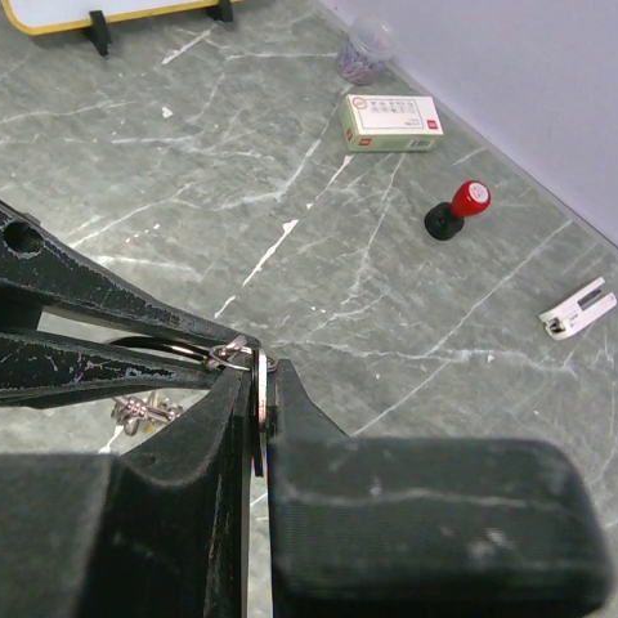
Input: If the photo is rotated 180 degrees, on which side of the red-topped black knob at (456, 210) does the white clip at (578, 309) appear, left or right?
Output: Left.
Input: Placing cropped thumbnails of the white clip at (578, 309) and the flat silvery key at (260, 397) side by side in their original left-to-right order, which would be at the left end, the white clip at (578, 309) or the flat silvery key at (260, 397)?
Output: The flat silvery key.
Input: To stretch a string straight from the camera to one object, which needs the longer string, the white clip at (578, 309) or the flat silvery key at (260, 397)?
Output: The white clip.
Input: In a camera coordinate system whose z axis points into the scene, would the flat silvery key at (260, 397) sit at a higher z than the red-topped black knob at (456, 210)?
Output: No.
